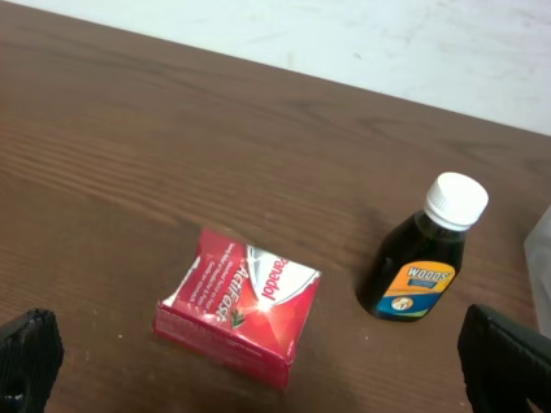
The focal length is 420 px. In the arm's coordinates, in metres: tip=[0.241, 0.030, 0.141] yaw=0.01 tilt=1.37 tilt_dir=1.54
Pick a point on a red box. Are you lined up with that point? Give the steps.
Red box: pixel (241, 303)
Going straight down, the gripper lands: below the image
Error right in the image ≈ 0.018 m
Error up in the image ≈ 0.097 m
Image right, in the arm's axes = (cos(yaw), sin(yaw)) = (cos(0.01), sin(0.01)) = (1.000, 0.010)
Image up, in the arm's axes = (-sin(yaw), cos(yaw)) = (-0.010, 1.000)
Move = error right × image right + error up × image up = 0.018 × (1.000, 0.010) + 0.097 × (-0.010, 1.000) = (0.017, 0.097) m
Goal = tip + move = (0.241, 0.030) + (0.017, 0.097) = (0.258, 0.127) m
Distance to move = √(0.017² + 0.097²) = 0.098 m
Lined up (within 0.02 m)? 0.098 ≥ 0.02, so no
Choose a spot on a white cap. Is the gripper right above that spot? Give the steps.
White cap: pixel (456, 201)
Going straight down, the gripper lands: below the image
Error right in the image ≈ 0.125 m
Error up in the image ≈ 0.123 m
Image right, in the arm's axes = (cos(yaw), sin(yaw)) = (cos(0.01), sin(0.01)) = (1.000, 0.010)
Image up, in the arm's axes = (-sin(yaw), cos(yaw)) = (-0.010, 1.000)
Move = error right × image right + error up × image up = 0.125 × (1.000, 0.010) + 0.123 × (-0.010, 1.000) = (0.124, 0.124) m
Goal = tip + move = (0.241, 0.030) + (0.124, 0.124) = (0.365, 0.154) m
Distance to move = √(0.124² + 0.124²) = 0.175 m
Lined up (within 0.02 m)? 0.175 ≥ 0.02, so no
